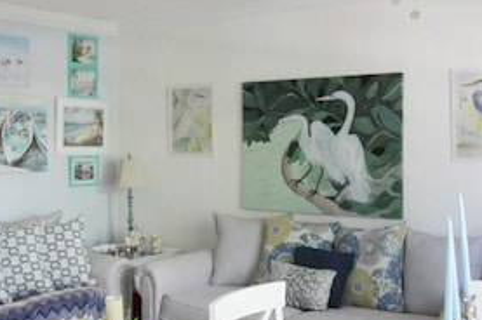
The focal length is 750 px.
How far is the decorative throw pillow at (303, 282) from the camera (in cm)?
419.1
